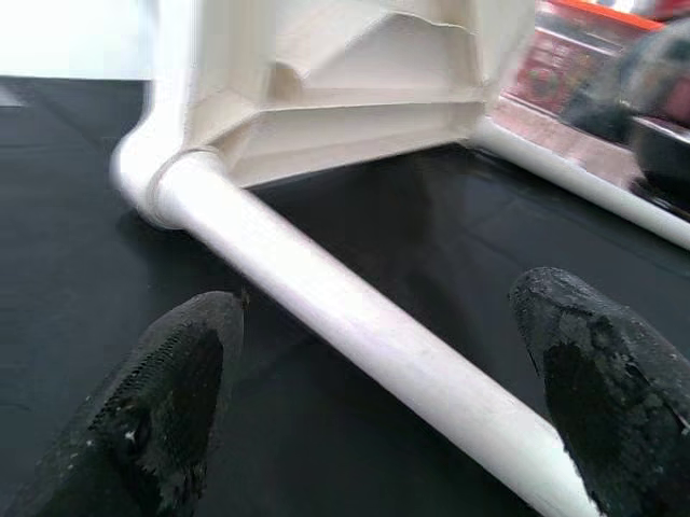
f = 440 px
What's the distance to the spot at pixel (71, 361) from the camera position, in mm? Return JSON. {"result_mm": 164}
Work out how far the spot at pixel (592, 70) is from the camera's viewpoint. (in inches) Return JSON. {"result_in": 42.5}
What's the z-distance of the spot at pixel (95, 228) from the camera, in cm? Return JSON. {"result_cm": 23.1}
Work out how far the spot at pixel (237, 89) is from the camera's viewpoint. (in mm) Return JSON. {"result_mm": 250}
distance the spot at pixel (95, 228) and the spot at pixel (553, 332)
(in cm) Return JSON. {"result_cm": 22.9}
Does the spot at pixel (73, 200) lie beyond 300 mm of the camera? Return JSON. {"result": false}
